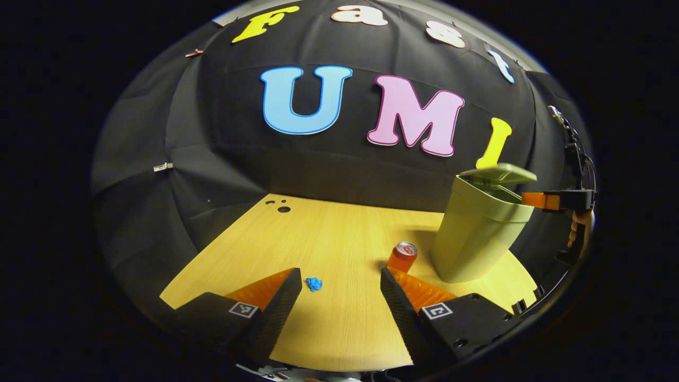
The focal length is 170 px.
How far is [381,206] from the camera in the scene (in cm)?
76.6

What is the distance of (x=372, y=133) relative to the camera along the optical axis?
1.886ft

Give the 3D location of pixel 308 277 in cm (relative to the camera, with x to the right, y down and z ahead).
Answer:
(-7.8, 22.7, 37.2)

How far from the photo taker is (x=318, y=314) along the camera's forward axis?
271 millimetres

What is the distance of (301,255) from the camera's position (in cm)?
44.5

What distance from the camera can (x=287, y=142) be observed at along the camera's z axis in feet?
2.00

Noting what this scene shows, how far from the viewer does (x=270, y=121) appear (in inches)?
21.67

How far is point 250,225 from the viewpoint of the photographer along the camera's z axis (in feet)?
1.78

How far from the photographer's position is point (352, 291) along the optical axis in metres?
0.34

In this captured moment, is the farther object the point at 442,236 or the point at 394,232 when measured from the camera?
the point at 394,232

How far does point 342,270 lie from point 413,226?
38.8 centimetres

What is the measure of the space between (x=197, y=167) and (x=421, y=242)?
99.6cm

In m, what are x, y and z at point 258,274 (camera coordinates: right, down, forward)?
(-0.205, 0.222, 0.348)

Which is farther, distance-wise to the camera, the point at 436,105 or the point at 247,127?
the point at 247,127

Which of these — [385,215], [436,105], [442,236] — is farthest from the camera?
[385,215]

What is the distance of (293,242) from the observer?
1.627 ft

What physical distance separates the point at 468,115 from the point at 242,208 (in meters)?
1.14

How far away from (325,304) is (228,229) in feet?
1.40

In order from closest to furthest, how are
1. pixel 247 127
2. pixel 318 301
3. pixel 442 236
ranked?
pixel 318 301 → pixel 442 236 → pixel 247 127

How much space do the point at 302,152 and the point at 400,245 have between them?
0.51 m

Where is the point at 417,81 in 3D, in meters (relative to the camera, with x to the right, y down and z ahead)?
(0.287, -0.486, 0.445)

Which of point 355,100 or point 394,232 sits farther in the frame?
point 394,232

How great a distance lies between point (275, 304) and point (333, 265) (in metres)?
0.37
